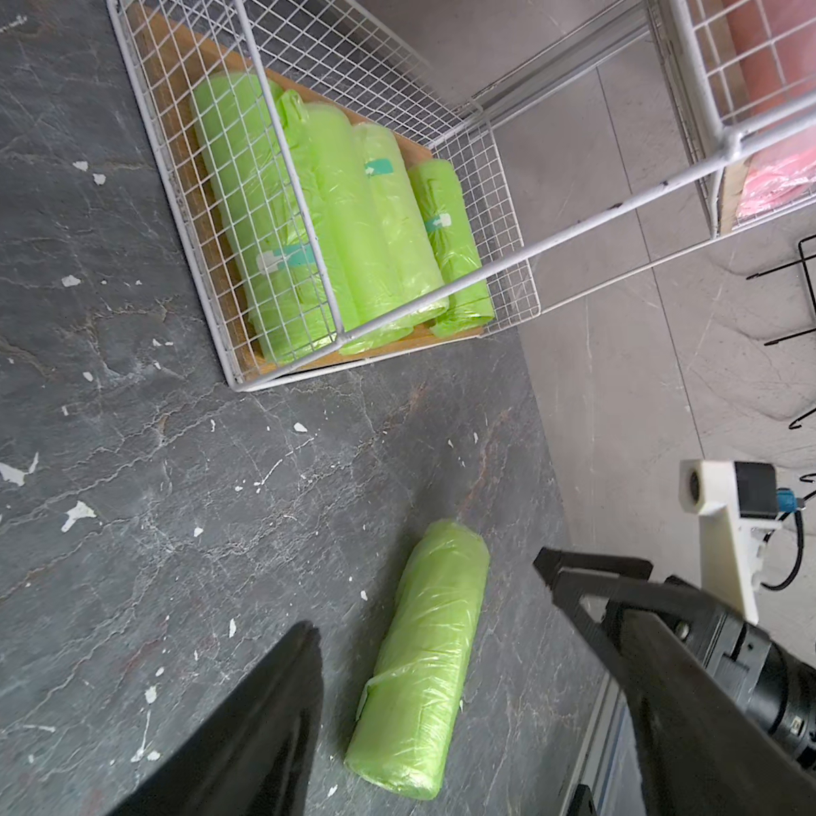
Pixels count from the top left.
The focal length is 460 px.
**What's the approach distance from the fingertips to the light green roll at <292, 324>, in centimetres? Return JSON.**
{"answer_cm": 15.3}

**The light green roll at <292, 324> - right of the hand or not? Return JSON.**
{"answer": false}

